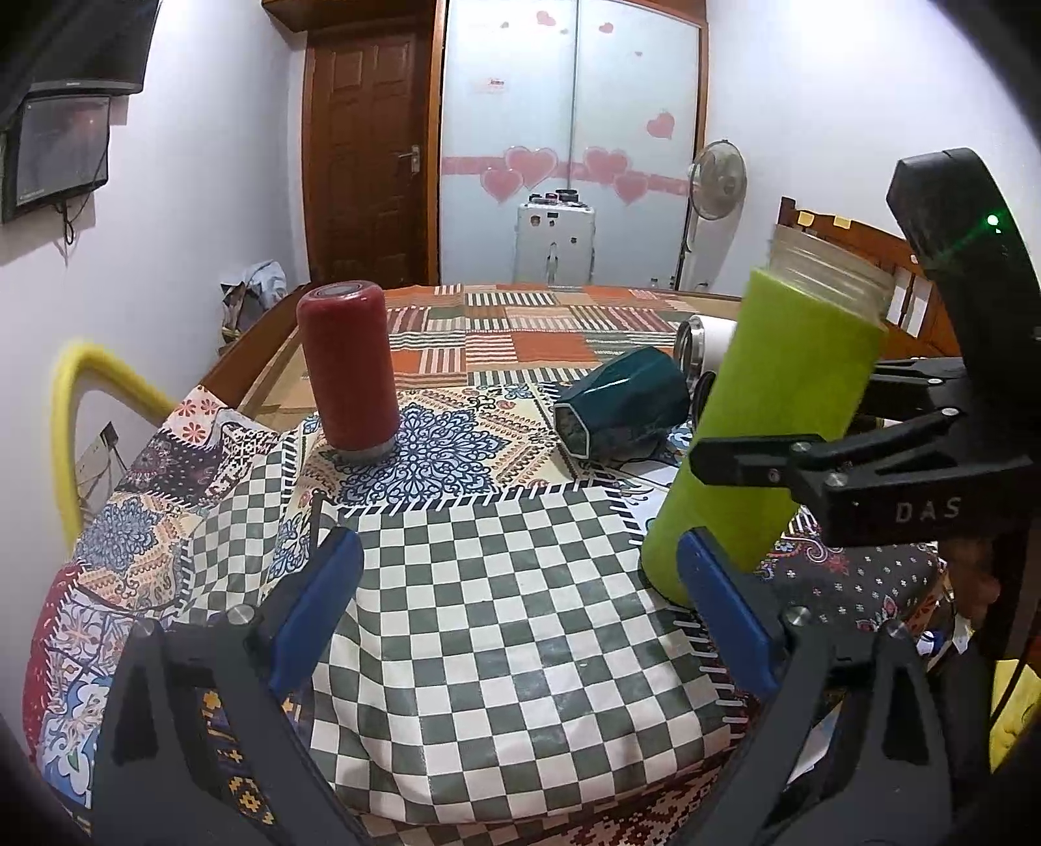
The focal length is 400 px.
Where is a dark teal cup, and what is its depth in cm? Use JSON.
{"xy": [618, 407], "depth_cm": 25.7}
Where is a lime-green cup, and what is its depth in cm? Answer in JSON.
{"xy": [774, 416], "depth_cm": 11.4}
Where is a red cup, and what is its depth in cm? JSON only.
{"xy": [348, 371], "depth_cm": 23.1}
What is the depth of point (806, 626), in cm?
6.0
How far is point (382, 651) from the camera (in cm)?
15.7
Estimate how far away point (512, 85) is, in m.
1.510
